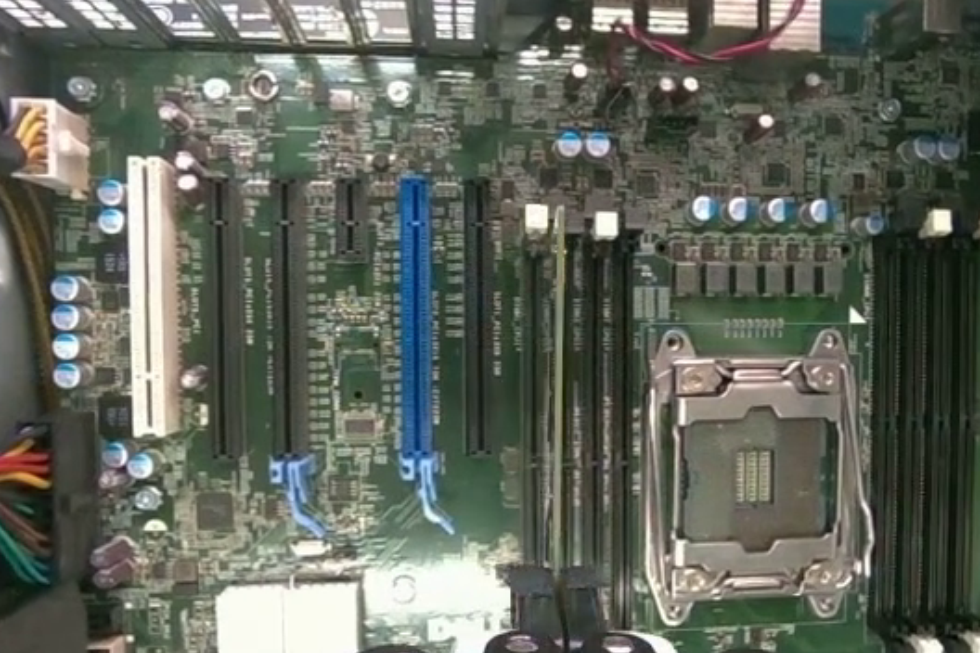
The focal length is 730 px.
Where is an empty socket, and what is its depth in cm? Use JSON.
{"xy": [748, 466], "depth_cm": 25.4}
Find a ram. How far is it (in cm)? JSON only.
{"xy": [561, 390], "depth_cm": 24.5}
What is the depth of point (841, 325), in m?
0.258
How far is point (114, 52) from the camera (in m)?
0.232
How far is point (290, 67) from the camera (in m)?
0.238
